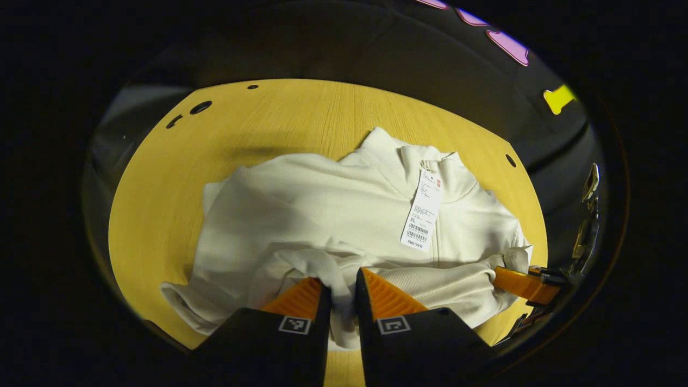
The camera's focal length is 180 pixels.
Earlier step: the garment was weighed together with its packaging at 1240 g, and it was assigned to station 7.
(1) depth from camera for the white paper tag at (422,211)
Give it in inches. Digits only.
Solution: 7.4
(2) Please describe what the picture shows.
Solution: A wide-angle view shows a cream garment with a printed tag lying on a light wooden tabletop, with orange and black gripper jaws at its lower edge.
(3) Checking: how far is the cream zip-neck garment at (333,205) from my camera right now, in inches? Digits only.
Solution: 6.5
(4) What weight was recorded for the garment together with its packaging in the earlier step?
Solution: The recorded weight was 1240 g.
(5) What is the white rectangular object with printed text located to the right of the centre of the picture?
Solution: A paper garment tag
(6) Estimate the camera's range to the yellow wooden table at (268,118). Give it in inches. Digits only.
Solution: 9.2
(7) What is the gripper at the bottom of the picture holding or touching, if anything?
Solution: The gripper is touching a fold of cream-coloured fabric between its jaws.
